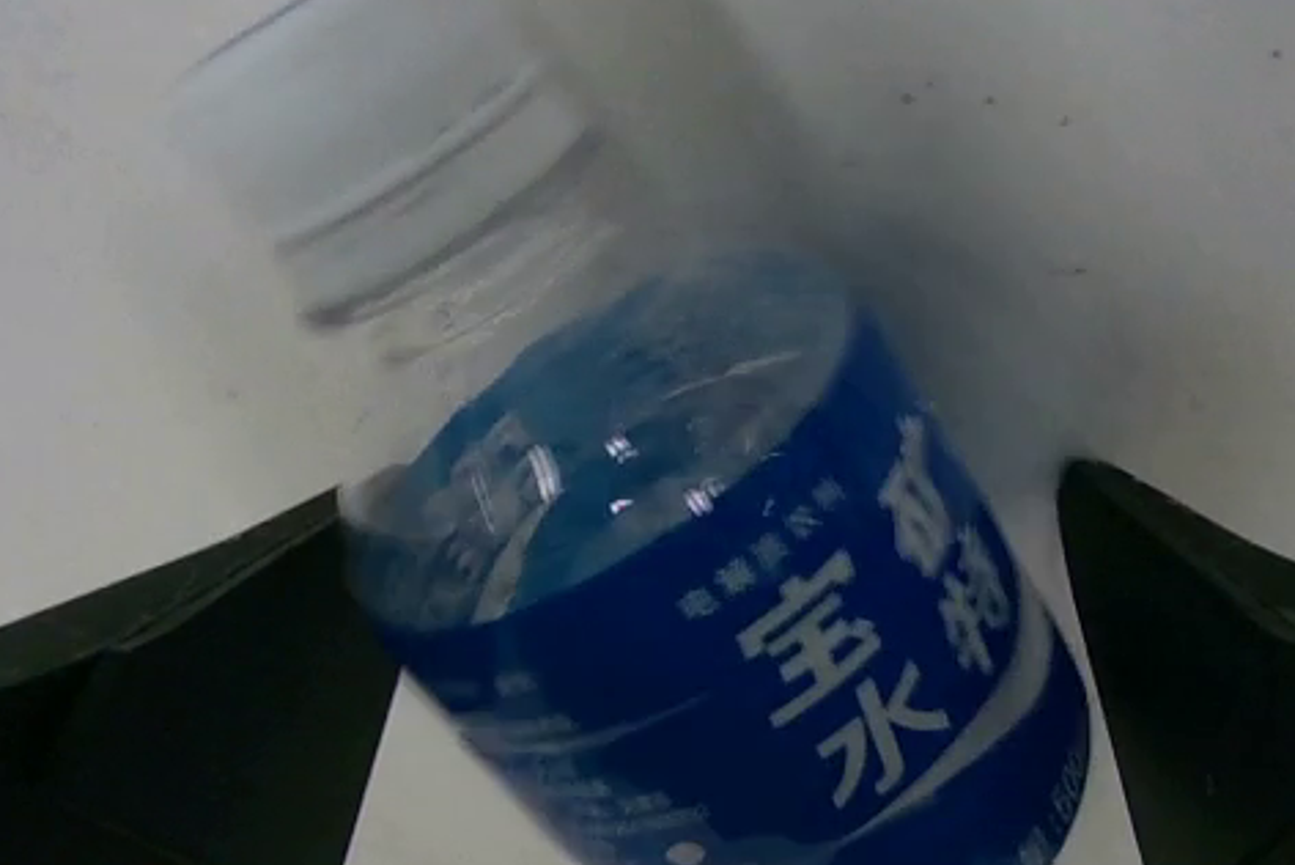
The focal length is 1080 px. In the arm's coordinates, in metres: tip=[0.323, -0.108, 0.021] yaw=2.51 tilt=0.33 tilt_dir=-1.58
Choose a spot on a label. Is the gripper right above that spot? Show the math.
Label: pixel (797, 726)
Spot straight below the gripper: (766, 489)
Offset right in the image ≈ 0.015 m
Offset up in the image ≈ 0.017 m, ignoring height (the point only appears below the landing spot because of the viewpoint)
Image right, in the arm's axes = (cos(yaw), sin(yaw)) = (cos(2.51), sin(2.51)) = (-0.807, 0.590)
Image up, in the arm's axes = (-sin(yaw), cos(yaw)) = (-0.590, -0.807)
Move = offset right * image right + offset up * image up = 0.015 * (-0.807, 0.590) + 0.017 * (-0.590, -0.807) = (-0.022, -0.005) m
Target = tip + move = (0.323, -0.108) + (-0.022, -0.005) = (0.301, -0.113) m
Length of the move = sqrt((-0.022)^2 + (-0.005)^2) = 0.023 m
Lined up (within 0.02 m)? 0.023 >= 0.02, so no
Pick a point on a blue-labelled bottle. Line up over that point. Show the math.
Blue-labelled bottle: pixel (676, 542)
Spot straight below the gripper: (766, 489)
Offset right in the image ≈ 0.004 m
Offset up in the image ≈ 0.035 m, ignoring height (the point only appears below the landing spot because of the viewpoint)
Image right, in the arm's axes = (cos(yaw), sin(yaw)) = (cos(2.51), sin(2.51)) = (-0.807, 0.590)
Image up, in the arm's axes = (-sin(yaw), cos(yaw)) = (-0.590, -0.807)
Move = offset right * image right + offset up * image up = 0.004 * (-0.807, 0.590) + 0.035 * (-0.590, -0.807) = (-0.024, -0.026) m
Target = tip + move = (0.323, -0.108) + (-0.024, -0.026) = (0.299, -0.134) m
Length of the move = sqrt((-0.024)^2 + (-0.026)^2) = 0.035 m
Lined up to begin with (within 0.02 m)? 0.035 >= 0.02, so no
